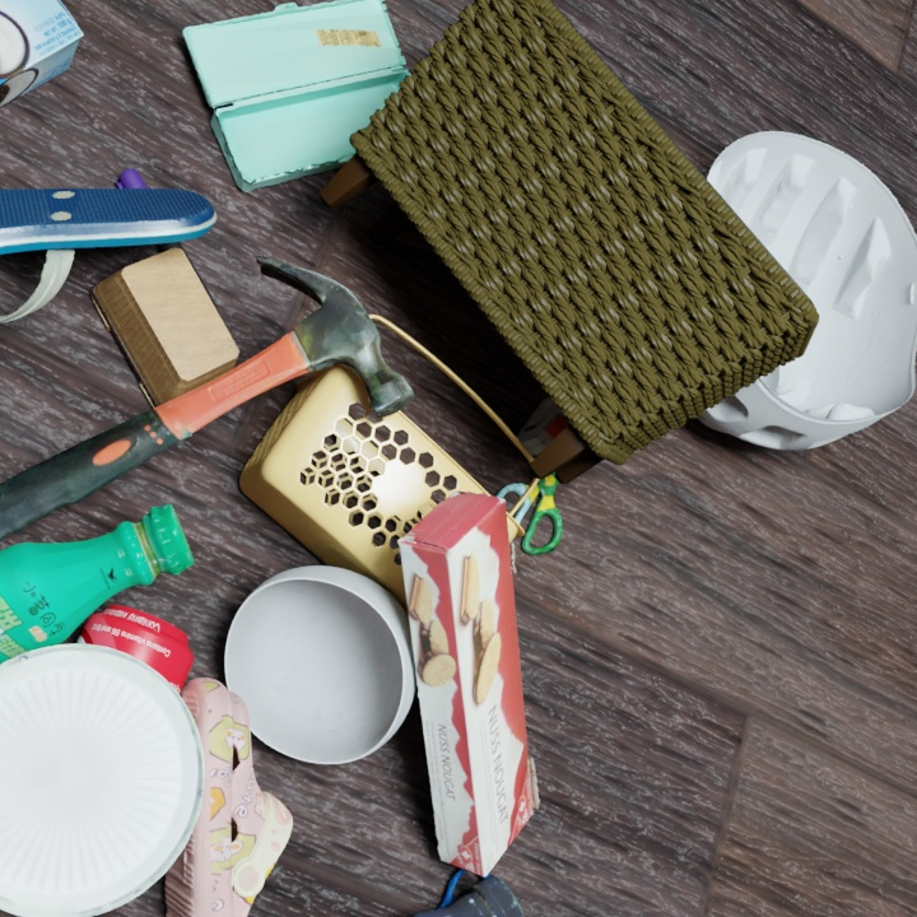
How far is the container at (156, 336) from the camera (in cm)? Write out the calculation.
Edge pixels: (128, 265), (196, 387)
Physical size ~ 9.9 cm
Size in the image = sqrt((196 - 128)**2 + (387 - 265)**2) = 140 px
Focal length ~ 1170 px
Distance from the camera = focal length * physical size / size in the image = 1170 * 9.9 / 140 = 82.7 cm
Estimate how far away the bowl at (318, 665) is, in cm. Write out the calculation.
Edge pixels: (318, 565), (318, 765)
Physical size ~ 13.7 cm
Size in the image = 765 - 565 = 200 px
Distance from the camera = focal length * physical size / size in the image = 1170 * 13.7 / 200 = 80.1 cm
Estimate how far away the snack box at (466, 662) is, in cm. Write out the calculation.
Edge pixels: (449, 497), (493, 868)
Physical size ~ 25.3 cm
Size in the image = sqrt((493 - 449)**2 + (868 - 497)**2) = 374 px
Distance from the camera = focal length * physical size / size in the image = 1170 * 25.3 / 374 = 79.1 cm
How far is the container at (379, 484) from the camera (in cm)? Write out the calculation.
Edge pixels: (241, 470), (404, 599)
Physical size ~ 15.1 cm
Size in the image = sqrt((404 - 241)**2 + (599 - 470)**2) = 208 px
Distance from the camera = focal length * physical size / size in the image = 1170 * 15.1 / 208 = 84.9 cm
